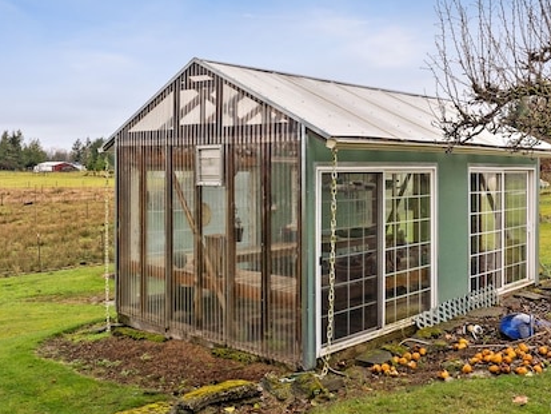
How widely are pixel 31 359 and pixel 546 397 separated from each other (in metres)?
6.49

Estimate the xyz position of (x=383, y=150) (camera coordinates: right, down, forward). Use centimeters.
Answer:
(140, -73, 704)

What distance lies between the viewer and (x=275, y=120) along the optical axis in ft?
21.2

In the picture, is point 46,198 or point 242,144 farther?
point 46,198

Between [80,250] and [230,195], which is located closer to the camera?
[230,195]

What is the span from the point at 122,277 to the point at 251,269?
296 cm

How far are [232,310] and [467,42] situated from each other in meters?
4.95

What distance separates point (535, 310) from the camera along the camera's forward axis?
8849mm

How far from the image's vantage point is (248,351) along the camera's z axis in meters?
6.93

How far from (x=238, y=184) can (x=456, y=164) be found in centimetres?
380

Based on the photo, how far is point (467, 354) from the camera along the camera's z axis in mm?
6798

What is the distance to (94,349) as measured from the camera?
825cm

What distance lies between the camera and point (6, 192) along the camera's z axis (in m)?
34.4

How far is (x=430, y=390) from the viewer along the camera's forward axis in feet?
17.8

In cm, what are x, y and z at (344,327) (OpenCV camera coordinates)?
(87, 149, 692)

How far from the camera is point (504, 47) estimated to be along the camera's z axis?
7440 mm

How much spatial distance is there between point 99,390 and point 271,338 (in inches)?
80.8

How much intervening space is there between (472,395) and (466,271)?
13.2 ft

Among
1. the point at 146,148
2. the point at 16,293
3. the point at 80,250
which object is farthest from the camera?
the point at 80,250

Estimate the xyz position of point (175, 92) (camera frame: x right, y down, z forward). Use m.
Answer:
(-1.39, -1.60, 7.77)

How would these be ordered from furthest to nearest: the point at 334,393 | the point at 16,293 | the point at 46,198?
the point at 46,198 > the point at 16,293 > the point at 334,393

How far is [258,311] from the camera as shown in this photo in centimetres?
678

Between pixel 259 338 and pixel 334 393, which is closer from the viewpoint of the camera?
pixel 334 393
